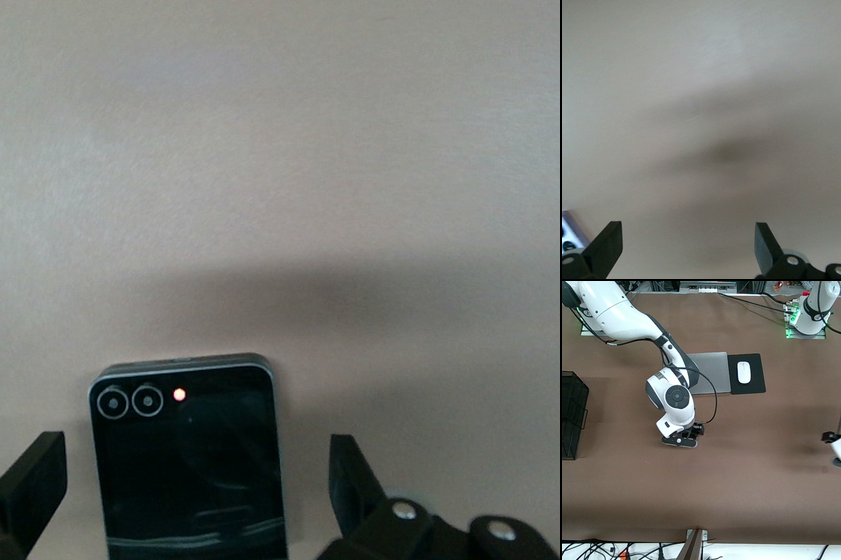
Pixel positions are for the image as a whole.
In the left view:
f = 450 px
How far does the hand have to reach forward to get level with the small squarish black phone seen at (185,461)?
About 1.2 cm.
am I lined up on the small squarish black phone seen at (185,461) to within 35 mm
Yes.
